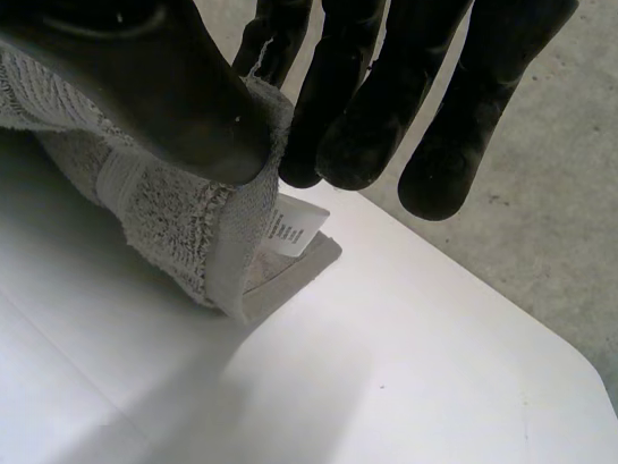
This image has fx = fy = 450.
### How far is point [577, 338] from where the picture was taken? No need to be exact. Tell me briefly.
Looks like 63 centimeters.

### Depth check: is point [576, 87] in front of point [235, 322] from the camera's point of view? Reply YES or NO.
NO

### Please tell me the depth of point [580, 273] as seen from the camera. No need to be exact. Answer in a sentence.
Its depth is about 61 centimeters.

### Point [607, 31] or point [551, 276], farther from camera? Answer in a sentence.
Point [551, 276] is further.

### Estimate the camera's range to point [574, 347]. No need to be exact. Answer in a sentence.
It's about 64 centimeters away.

